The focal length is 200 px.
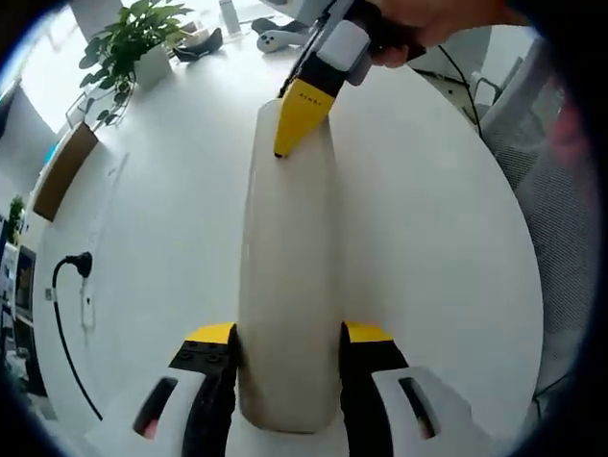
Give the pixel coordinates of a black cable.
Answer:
(58,318)

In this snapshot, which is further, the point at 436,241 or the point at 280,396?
the point at 436,241

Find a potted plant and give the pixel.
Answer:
(131, 46)

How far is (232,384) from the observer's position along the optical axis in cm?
7.0

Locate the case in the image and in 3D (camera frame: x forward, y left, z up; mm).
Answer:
[289,277], at (93, 7, -23)

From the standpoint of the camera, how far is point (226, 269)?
0.487ft

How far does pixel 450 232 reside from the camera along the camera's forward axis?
14.7 cm

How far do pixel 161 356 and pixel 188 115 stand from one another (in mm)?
325

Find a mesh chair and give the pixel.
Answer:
(553,190)

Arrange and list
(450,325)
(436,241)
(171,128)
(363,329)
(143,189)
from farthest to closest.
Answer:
(171,128) > (143,189) > (436,241) > (450,325) > (363,329)

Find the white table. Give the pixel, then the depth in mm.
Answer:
[428,239], 147 mm

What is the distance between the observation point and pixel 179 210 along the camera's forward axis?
175 millimetres

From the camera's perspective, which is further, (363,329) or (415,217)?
(415,217)

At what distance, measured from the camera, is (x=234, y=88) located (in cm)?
26.7

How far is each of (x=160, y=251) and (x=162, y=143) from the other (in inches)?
6.99

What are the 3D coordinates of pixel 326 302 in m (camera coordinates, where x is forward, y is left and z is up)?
(0.093, -0.011, -0.035)

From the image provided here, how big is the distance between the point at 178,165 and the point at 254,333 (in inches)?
8.41

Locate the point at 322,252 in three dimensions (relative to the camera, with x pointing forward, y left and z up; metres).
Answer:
(0.100, -0.009, -0.012)

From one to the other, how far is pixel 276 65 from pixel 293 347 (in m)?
0.425

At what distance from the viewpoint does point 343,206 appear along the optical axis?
0.163 metres

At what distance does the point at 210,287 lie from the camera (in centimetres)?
14.4

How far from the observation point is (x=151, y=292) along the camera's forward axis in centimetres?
14.3

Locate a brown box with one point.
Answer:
(61, 171)
